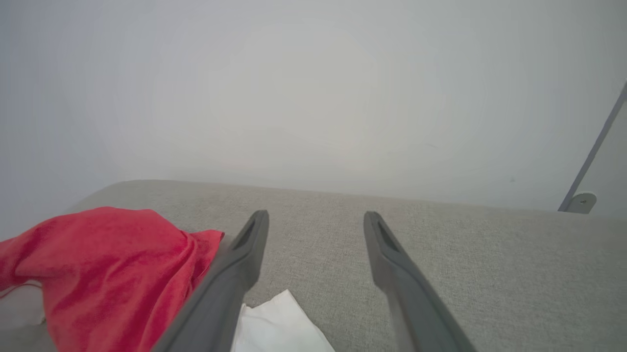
point column 202, row 95 depth	52.8 cm
farther target (point column 122, row 302, point column 419, row 231)	point column 419, row 231
sensor-to-point column 518, row 285 distance	22.1 cm
point column 129, row 321 camera distance	18.7 cm
depth to point column 379, row 94	42.5 cm
